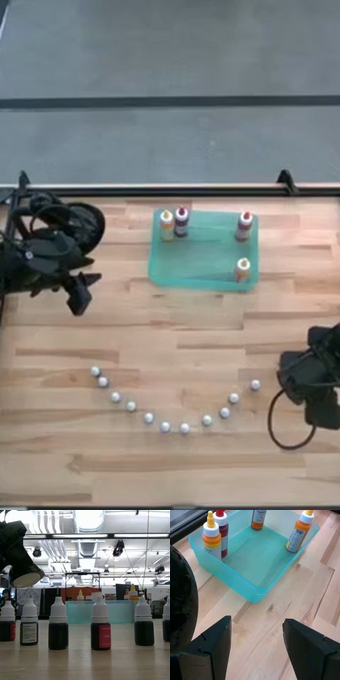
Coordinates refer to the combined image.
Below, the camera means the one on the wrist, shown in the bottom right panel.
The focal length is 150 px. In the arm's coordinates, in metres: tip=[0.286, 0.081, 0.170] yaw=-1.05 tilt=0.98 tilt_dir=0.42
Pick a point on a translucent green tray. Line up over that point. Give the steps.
Translucent green tray: at (253, 562)
Spot straight below the gripper: (236, 668)
Offset right in the image: about 0.031 m
Offset up in the image: about 0.233 m
Image right, in the arm's axes = (cos(yaw), sin(yaw)) = (cos(-1.05), sin(-1.05)) = (0.498, -0.867)
Image up, in the arm's axes = (-sin(yaw), cos(yaw)) = (0.867, 0.498)
Move = offset right * image right + offset up * image up = 0.031 * (0.498, -0.867) + 0.233 * (0.867, 0.498) = (0.217, 0.089) m
New position = tip + move = (0.286, 0.081) + (0.217, 0.089) = (0.503, 0.170) m
Length of the move = sqrt(0.217^2 + 0.089^2) = 0.235 m
Lined up before moving (within 0.02 m)? 0.235 >= 0.02, so no
